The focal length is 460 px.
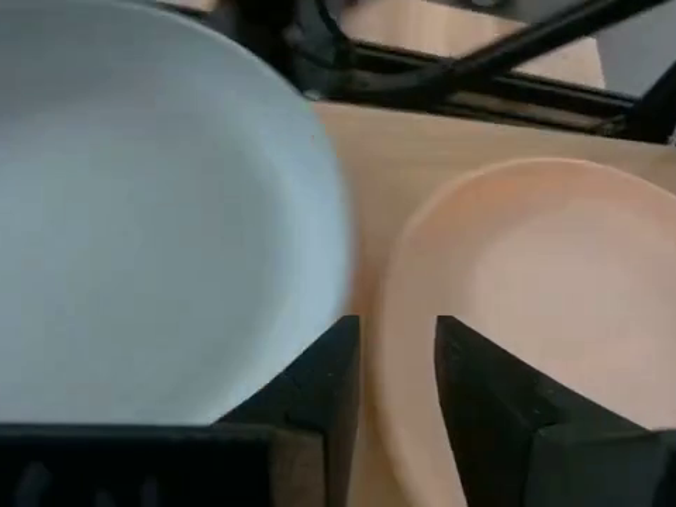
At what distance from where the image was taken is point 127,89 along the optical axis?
0.181 meters

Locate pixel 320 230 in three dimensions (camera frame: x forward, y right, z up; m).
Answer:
(0.161, -0.006, 0.008)

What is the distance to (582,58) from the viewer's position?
46.1 cm

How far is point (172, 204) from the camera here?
0.174 metres

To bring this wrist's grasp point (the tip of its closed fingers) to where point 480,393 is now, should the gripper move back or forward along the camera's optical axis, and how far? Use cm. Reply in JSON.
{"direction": "back", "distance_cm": 3.4}

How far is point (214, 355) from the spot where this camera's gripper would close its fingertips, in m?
0.073

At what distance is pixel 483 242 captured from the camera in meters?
0.193

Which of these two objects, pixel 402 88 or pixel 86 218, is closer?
pixel 86 218

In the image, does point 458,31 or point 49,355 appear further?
point 458,31

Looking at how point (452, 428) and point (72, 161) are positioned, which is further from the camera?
point (72, 161)

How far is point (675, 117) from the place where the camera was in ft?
1.318

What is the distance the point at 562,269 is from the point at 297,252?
0.121 meters

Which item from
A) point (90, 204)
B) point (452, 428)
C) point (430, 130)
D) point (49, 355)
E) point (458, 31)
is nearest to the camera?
point (452, 428)

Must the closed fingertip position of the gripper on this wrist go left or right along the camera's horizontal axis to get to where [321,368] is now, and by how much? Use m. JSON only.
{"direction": "left", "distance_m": 0.019}

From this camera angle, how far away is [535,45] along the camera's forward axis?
1.117ft

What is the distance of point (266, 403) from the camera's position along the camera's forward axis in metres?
0.064

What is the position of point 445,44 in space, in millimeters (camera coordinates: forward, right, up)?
(455, 109, 211)

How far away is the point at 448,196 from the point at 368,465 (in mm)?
106

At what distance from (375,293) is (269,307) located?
44 mm

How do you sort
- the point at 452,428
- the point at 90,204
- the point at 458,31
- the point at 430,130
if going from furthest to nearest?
the point at 458,31 → the point at 430,130 → the point at 90,204 → the point at 452,428

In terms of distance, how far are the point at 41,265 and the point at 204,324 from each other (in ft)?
0.195

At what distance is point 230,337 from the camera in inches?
6.11

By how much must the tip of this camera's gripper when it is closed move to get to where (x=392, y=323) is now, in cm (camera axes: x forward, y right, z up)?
(5.7, 0.4, -0.5)

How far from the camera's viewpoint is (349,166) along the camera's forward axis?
0.213 meters

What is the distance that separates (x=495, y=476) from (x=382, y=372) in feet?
0.288

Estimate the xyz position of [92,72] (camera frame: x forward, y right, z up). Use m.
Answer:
(0.178, -0.093, 0.069)

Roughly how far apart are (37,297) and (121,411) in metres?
0.049
